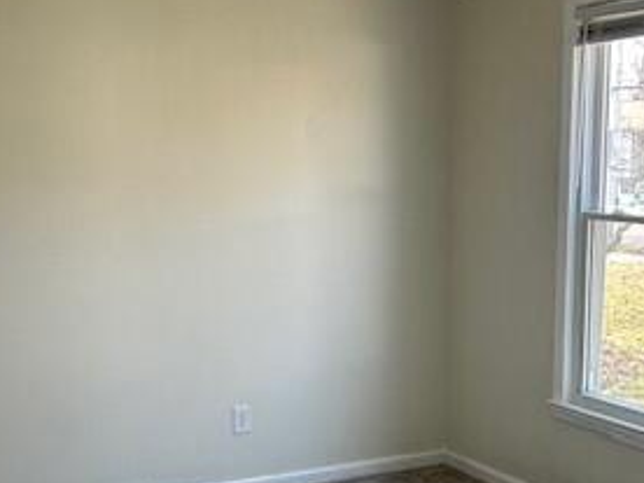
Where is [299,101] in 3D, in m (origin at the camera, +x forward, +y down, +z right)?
(4.65, -0.58, -0.09)

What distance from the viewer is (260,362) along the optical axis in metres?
4.64

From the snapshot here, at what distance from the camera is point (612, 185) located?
13.4 feet

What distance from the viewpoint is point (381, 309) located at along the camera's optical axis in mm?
4883

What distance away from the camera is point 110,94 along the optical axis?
4277mm

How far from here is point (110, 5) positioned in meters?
4.26

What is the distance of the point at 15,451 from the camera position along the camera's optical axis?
4199mm

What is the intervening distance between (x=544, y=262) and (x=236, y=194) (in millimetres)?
1291

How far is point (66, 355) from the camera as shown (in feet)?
14.0

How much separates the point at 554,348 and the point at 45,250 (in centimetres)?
204

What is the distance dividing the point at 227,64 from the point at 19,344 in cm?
140

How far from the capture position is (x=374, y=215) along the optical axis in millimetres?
4832

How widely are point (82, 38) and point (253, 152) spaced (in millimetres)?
823

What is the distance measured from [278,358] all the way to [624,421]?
1.49 meters

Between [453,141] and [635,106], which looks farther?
[453,141]

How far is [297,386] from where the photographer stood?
472 centimetres

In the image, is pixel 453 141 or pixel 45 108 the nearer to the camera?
pixel 45 108

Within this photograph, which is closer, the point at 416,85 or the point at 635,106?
the point at 635,106

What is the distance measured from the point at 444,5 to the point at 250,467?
2208 mm

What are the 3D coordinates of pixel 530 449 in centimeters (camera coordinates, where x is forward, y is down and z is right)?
(449, 87, 88)

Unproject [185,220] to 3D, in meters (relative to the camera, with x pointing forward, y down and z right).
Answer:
(4.45, -0.08, -0.56)
